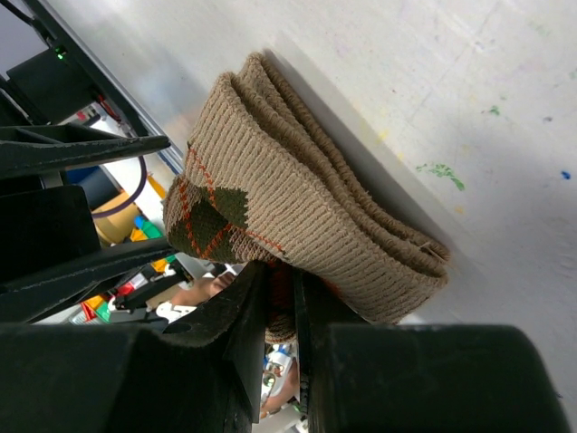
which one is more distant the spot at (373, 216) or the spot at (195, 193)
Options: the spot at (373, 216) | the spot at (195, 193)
the spot at (195, 193)
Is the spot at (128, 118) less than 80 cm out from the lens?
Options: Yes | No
Yes
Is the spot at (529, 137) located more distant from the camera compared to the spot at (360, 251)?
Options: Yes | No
No
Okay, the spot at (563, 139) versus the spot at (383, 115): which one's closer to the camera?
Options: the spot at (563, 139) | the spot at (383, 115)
the spot at (563, 139)
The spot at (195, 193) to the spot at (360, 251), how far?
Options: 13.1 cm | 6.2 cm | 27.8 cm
6.2 cm
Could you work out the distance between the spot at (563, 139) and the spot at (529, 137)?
0.4 cm
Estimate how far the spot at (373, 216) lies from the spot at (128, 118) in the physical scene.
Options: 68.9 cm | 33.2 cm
33.2 cm
